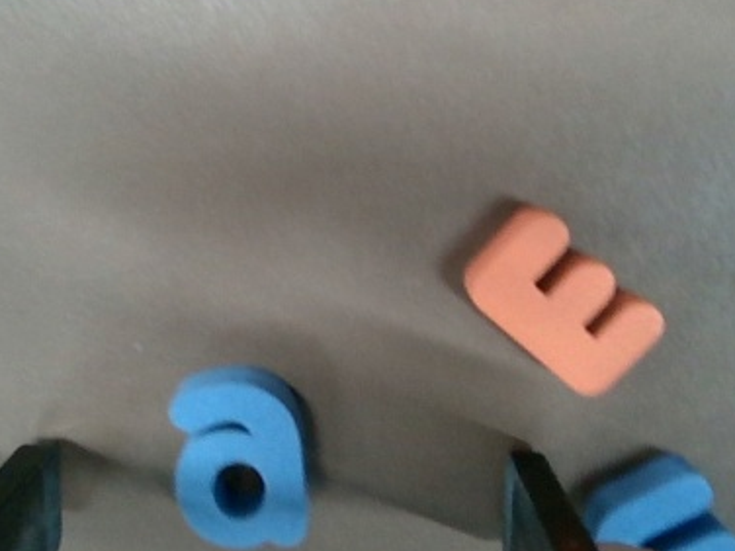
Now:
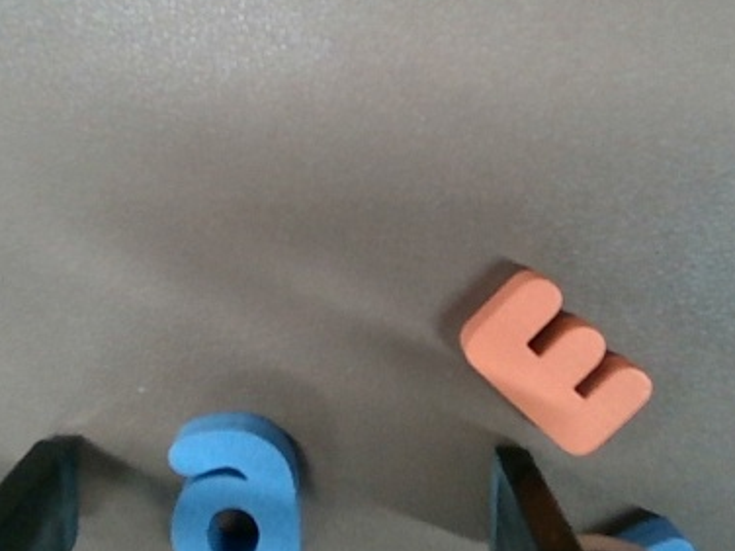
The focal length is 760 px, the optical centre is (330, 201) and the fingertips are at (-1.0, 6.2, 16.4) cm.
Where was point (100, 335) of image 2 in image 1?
[93, 292]
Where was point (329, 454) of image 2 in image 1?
[334, 404]
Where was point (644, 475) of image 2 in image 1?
[656, 413]
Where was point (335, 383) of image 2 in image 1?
[337, 333]
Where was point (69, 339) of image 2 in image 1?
[61, 297]
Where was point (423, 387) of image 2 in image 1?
[428, 335]
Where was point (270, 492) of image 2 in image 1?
[274, 445]
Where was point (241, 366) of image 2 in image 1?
[240, 319]
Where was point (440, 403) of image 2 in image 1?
[446, 351]
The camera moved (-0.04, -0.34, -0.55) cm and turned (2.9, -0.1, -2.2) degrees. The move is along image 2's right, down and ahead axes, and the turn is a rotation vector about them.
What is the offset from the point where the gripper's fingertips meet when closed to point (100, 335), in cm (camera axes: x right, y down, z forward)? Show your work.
Match in image 1: (93, 292)
Lens distortion: small
Corrected for the turn = (93, 292) rotated by (-2.9, 0.1, 2.2) degrees = (89, 322)
Disparity in y = 322 − 335 = -13 px
Pixels from centre = 322 − 201 = 121 px
Depth = (focal length × move down − pixels from centre × move ahead) / disparity = (760 × (-0.34) − 121 × (-0.55)) / (-13) = (-258.4 − (-66.55)) / (-13) = -191.85 / (-13) = 14.8 cm
Right of the camera = (x − centre x) × depth / focal length = (100 − 330) × 14.8 / 760 = -4.5 cm
Down from the camera = (y − centre y) × depth / focal length = (335 − 201) × 14.8 / 760 = 2.6 cm
Offset = (right, down, depth) − fingertips = (-4.5, 2.6, 14.8) − (-1.0, 6.2, 16.4) = (-3.5, -3.6, -1.6) cm
Between the fingers? no
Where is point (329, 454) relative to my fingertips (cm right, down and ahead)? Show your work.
Match in image 1: (334, 404)
Lens distortion: small
Corrected for the turn = (334, 404) rotated by (-2.9, 0.1, 2.2) degrees = (327, 446)
Disparity in y = 446 − 454 = -8 px, too small to triangulate
Estimated depth ≈ 14.7 cm
Right of the camera = (x − centre x) × depth / focal length = (329 − 330) × 14.7 / 760 = 0.0 cm
Down from the camera = (y − centre y) × depth / focal length = (454 − 201) × 14.7 / 760 = 4.9 cm
Offset = (right, down, depth) − fingertips = (0.0, 4.9, 14.7) − (-1.0, 6.2, 16.4) = (1.0, -1.3, -1.7) cm
Between the fingers? maybe
